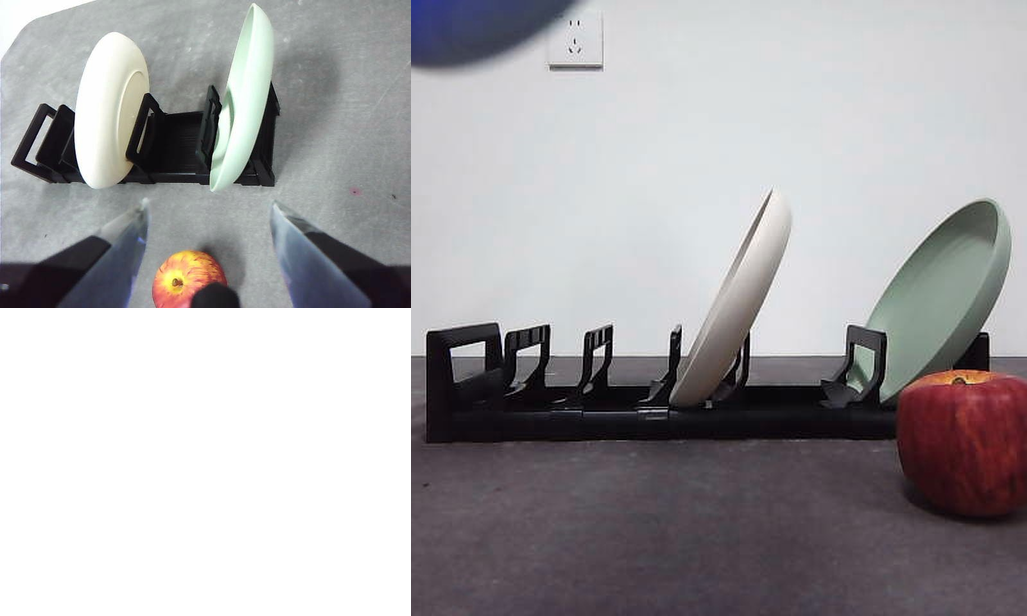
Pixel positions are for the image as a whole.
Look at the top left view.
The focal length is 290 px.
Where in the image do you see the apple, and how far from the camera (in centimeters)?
[186,282], 27.8 centimeters

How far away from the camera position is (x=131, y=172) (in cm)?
42.0

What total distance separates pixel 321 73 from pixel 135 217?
1.227 feet

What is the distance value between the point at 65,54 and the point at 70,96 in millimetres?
163

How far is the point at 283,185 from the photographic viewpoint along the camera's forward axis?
0.353 m

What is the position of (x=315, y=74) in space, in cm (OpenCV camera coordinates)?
(14.8, -11.1, 41.0)

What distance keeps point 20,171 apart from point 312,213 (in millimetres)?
544

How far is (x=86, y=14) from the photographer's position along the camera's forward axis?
78.1cm

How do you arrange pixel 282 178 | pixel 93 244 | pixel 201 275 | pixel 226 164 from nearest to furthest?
pixel 93 244, pixel 226 164, pixel 201 275, pixel 282 178

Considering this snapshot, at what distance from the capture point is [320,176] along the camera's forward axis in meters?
0.342

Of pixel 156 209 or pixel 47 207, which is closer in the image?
pixel 156 209

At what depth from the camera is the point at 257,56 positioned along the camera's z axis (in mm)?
227

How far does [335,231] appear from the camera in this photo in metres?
0.308

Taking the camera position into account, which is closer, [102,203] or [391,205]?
[391,205]

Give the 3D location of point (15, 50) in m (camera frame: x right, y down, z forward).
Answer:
(-0.574, -0.301, 0.851)

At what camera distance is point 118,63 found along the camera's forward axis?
31.3 centimetres

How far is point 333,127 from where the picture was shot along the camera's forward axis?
0.363 m

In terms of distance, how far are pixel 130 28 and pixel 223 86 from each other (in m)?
0.327
